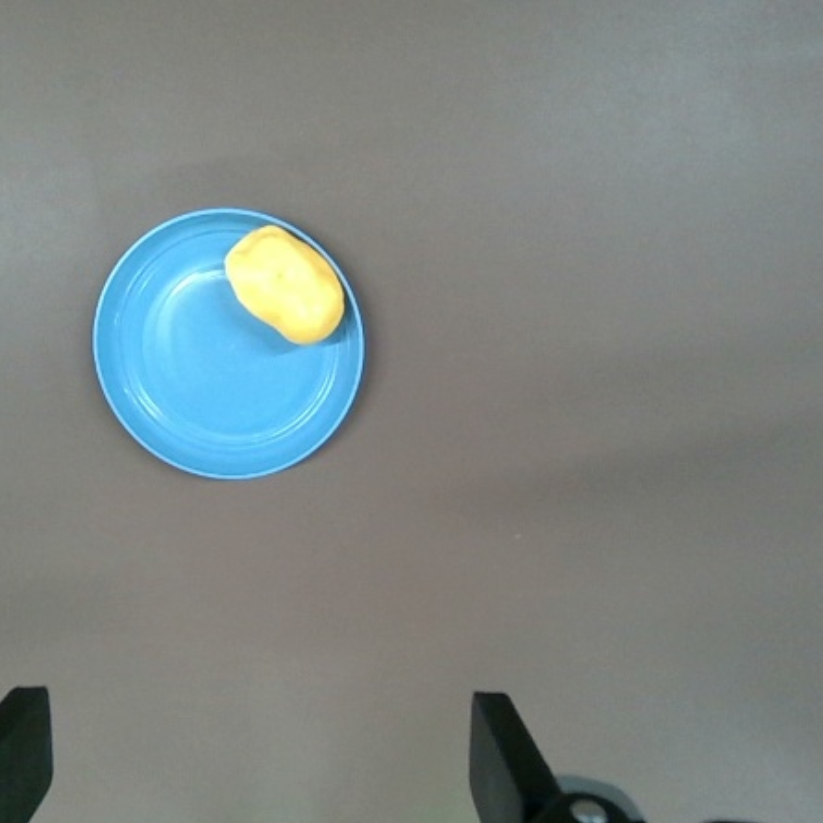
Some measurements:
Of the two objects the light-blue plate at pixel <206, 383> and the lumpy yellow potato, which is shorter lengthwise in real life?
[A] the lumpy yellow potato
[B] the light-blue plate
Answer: A
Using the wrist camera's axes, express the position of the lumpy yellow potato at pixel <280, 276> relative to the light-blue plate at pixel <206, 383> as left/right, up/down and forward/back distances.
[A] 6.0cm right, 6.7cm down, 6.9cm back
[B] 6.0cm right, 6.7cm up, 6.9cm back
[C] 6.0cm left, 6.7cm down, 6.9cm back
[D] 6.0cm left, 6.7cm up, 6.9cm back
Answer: B
